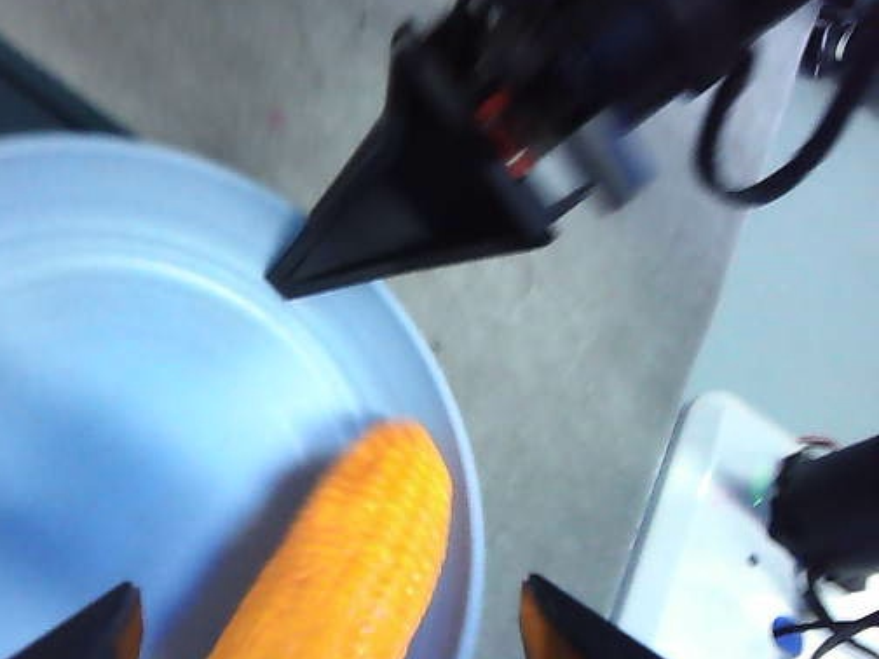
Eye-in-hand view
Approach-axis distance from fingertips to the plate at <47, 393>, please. 4.8 inches
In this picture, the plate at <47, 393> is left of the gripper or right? Left
